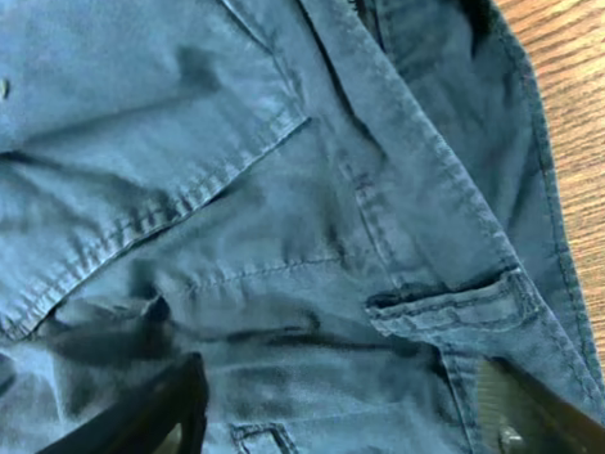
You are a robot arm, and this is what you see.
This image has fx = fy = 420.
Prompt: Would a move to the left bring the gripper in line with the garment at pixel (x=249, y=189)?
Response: Yes

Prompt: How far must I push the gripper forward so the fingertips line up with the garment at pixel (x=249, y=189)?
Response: About 4.3 cm

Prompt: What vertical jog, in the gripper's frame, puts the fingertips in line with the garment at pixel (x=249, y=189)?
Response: Up: 2.9 cm

